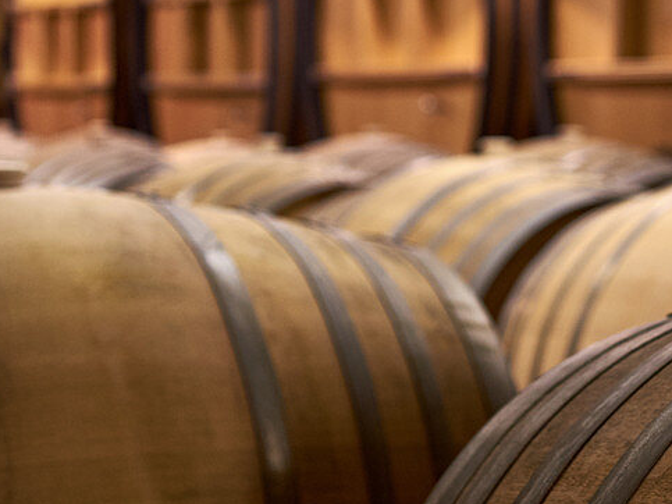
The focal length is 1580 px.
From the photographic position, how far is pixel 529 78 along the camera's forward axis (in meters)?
5.35

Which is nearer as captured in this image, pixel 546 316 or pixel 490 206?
pixel 546 316

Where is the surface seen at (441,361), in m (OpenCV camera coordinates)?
(0.12, 0.13, 1.85)

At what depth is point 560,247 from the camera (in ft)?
9.52

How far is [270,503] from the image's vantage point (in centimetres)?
164

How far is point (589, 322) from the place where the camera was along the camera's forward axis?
8.60 ft

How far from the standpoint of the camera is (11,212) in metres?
1.79

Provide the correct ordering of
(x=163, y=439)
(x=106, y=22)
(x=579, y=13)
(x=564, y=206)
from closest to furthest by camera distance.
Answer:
(x=163, y=439) → (x=564, y=206) → (x=579, y=13) → (x=106, y=22)

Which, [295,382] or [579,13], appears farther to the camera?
[579,13]

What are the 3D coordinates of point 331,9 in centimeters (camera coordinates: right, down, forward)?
(-2, -96, 627)

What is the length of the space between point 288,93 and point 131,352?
486cm

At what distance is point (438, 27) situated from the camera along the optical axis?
5.70m

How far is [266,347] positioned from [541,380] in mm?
436

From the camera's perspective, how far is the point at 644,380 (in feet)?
3.79

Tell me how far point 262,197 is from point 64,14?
4925mm

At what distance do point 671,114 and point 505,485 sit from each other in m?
3.59

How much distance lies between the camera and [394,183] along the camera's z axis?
143 inches

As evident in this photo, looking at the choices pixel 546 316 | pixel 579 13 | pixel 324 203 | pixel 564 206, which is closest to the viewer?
pixel 546 316

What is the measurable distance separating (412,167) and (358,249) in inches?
72.9

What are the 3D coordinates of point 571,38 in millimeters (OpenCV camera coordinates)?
(746, -679, 4965)

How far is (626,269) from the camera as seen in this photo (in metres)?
2.66

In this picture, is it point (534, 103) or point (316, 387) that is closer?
point (316, 387)

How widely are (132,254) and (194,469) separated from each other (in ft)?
0.88
